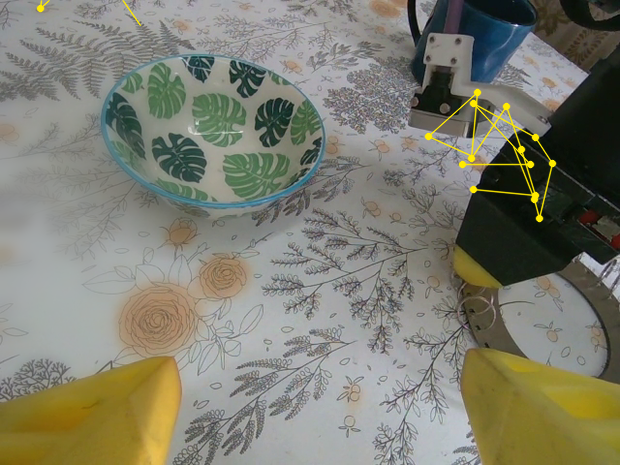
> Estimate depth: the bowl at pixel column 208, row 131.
26.3 centimetres
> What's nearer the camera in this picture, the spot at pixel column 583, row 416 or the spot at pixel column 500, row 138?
the spot at pixel column 583, row 416
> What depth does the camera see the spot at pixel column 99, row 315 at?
19.4 centimetres
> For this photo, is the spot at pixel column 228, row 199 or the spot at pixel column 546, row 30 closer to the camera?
the spot at pixel column 228, row 199
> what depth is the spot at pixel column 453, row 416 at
21.0 centimetres
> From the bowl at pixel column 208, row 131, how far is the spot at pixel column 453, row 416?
23.6 centimetres
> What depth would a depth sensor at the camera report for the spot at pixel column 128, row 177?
24.3 centimetres
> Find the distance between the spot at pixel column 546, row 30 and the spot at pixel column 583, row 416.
67.3 centimetres
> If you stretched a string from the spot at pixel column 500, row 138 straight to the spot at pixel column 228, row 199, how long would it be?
28.1 centimetres
